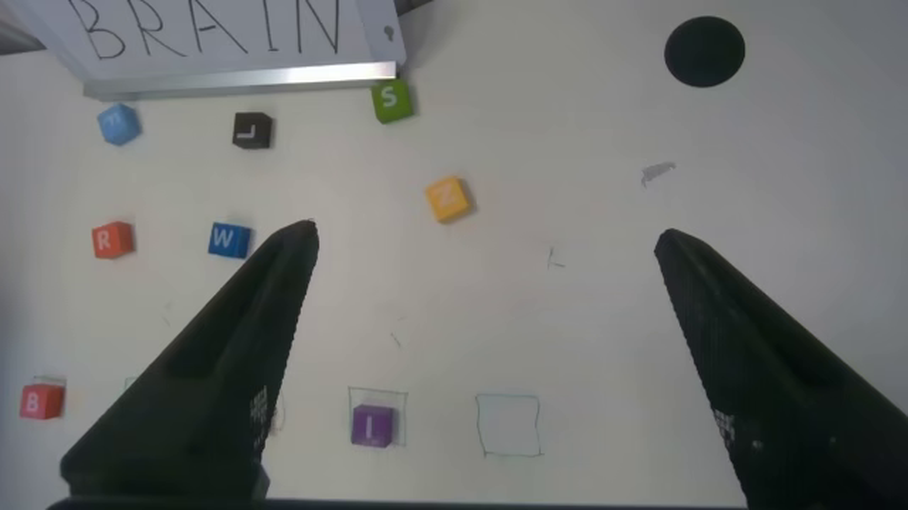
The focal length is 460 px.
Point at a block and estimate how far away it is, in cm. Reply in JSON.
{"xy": [118, 119], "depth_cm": 44.7}
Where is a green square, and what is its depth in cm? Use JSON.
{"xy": [392, 91], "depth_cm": 39.3}
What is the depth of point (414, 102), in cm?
40.6
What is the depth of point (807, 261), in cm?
33.8
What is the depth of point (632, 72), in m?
0.373
